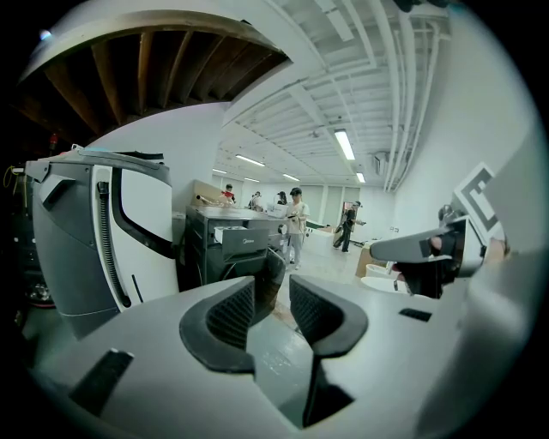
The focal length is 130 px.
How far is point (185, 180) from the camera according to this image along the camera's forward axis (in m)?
1.518

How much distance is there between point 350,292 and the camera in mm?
73

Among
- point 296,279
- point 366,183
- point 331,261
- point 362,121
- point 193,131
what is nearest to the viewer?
point 296,279

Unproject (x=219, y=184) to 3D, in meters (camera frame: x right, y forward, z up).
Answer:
(-2.269, 5.030, 1.336)

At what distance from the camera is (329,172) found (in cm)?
473.0

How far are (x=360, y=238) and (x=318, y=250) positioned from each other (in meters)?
2.503

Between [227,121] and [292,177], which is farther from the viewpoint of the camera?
[292,177]

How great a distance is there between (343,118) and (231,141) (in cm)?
280.9

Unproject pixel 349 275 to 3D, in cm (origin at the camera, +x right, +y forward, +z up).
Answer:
(157.9, 234.9, -123.2)

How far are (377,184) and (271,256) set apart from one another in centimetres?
554.4

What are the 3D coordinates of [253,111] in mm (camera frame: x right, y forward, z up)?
(-369, 1922, 1904)

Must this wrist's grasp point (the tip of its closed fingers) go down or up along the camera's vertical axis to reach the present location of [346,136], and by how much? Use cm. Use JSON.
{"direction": "up", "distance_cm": 137.7}

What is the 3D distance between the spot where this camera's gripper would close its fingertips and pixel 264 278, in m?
0.702

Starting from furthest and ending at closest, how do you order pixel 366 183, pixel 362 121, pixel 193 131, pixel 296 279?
pixel 366 183 > pixel 362 121 > pixel 193 131 > pixel 296 279

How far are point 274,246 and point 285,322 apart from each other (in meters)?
0.726

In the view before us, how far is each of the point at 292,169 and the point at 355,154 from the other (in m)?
2.658

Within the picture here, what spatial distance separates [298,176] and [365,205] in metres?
3.011

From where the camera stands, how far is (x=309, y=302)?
84 millimetres

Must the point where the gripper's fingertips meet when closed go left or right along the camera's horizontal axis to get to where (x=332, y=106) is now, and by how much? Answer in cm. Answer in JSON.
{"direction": "right", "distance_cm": 87.8}

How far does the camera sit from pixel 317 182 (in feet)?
16.698

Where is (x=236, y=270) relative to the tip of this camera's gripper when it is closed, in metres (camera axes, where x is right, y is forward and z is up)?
(-0.189, 0.473, -0.205)

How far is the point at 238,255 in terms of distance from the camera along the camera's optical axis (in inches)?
17.96

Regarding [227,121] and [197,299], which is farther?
[227,121]

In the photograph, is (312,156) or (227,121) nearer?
(227,121)

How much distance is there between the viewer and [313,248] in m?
3.510

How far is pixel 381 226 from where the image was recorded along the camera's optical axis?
160.69 inches

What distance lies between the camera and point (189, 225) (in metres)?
0.742
